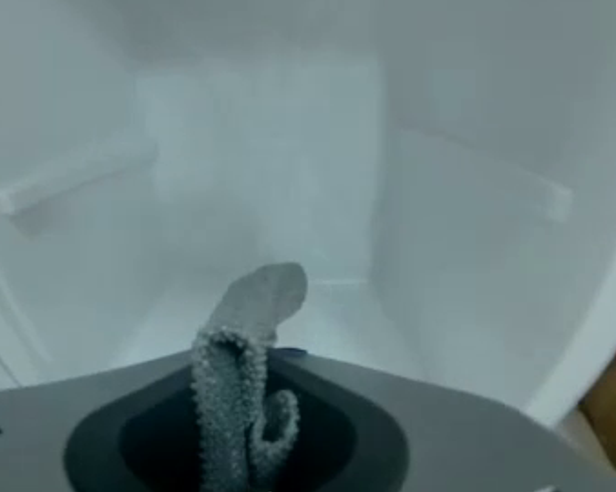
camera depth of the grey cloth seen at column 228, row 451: 3 inches
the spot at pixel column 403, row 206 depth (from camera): 9 inches
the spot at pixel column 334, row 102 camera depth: 8 inches
